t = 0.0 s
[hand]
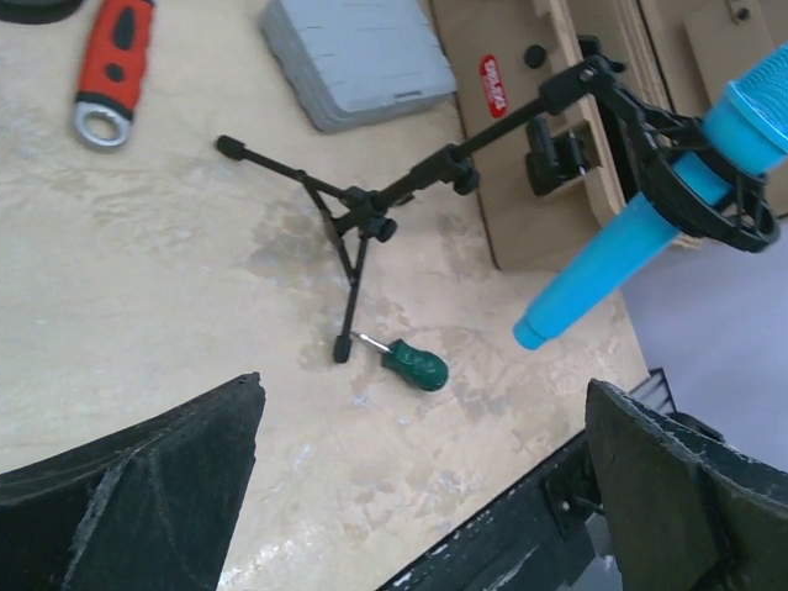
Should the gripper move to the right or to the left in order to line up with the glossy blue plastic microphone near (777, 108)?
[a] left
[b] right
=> [b] right
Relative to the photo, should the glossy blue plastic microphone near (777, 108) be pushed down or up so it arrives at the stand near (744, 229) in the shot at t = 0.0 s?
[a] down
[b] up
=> [a] down
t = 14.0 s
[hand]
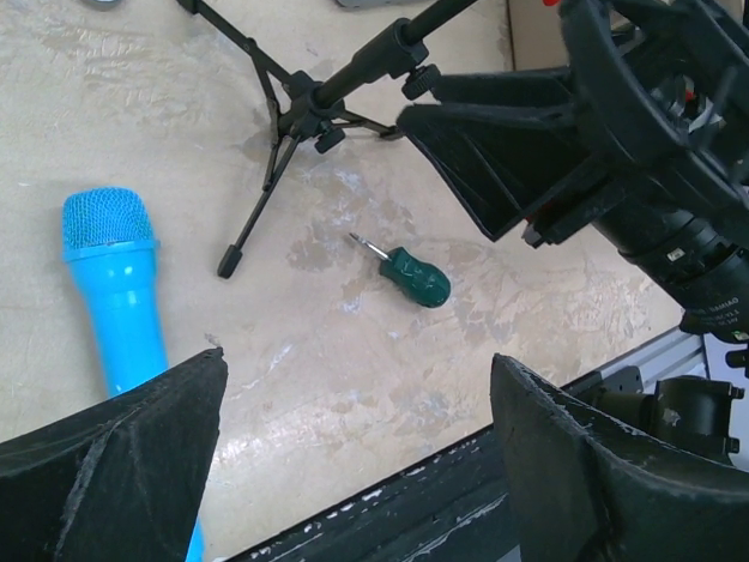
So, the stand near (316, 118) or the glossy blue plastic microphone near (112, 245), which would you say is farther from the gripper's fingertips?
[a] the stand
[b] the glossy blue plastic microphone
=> [a] the stand
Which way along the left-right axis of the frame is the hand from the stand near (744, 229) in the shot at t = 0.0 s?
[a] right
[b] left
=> [b] left
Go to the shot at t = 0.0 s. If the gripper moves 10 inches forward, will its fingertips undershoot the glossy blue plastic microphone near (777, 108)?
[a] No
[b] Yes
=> [a] No
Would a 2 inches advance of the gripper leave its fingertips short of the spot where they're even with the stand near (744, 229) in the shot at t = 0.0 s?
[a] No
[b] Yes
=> [b] Yes
